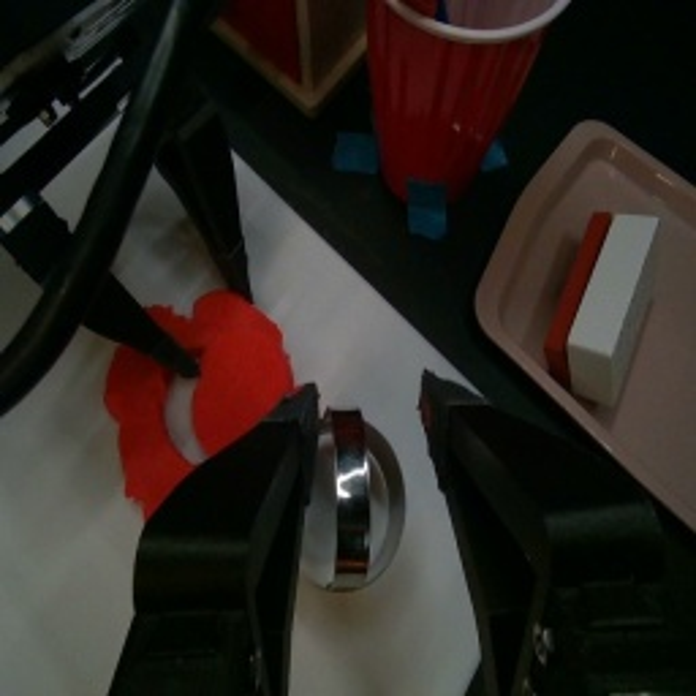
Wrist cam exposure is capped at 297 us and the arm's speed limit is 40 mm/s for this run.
(1) Work out how far the point at (667, 251) is from the camera's viewpoint.
Solution: 26cm
(2) I need to know which is nearer the camera, the point at (188, 577) or the point at (17, 482).
Solution: the point at (188, 577)
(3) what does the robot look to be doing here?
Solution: It seems to be using a metal cutter with a handle to cut shapes from soft red dough-like material.
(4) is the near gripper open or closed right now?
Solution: open
(5) Checking: how far is the point at (675, 561) from my camera right now?
Solution: 21cm
(6) As seen in the photo, which lies farther from the camera: the pink tray at (545, 205) or the white block at (613, 286)?
Solution: the pink tray
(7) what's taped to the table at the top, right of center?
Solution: a red plastic cup
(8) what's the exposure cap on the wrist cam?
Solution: The wrist cam exposure cap is 297 us.
